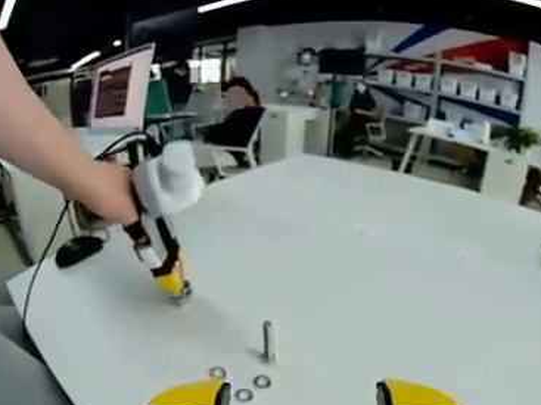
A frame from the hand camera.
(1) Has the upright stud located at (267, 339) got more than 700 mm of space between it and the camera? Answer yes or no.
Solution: No.
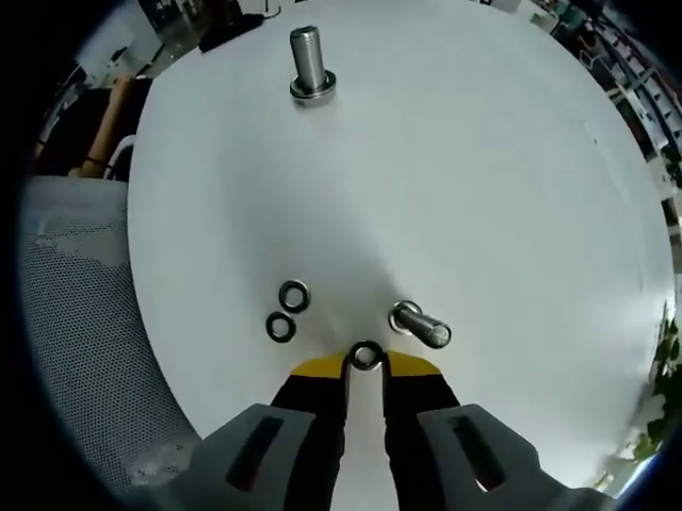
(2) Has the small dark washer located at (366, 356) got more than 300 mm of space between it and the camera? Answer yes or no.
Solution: No.
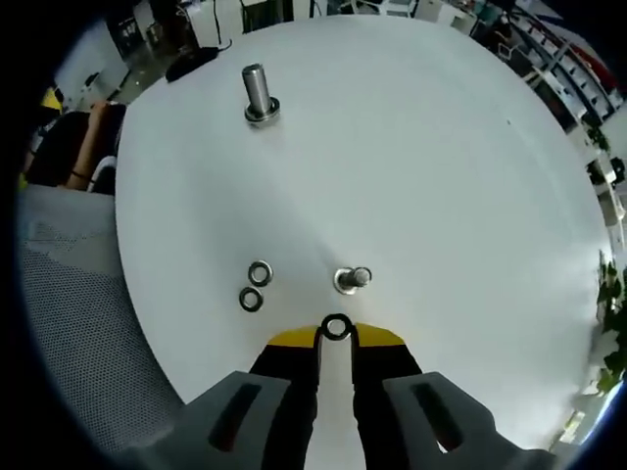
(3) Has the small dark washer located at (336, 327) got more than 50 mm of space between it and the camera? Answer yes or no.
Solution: Yes.
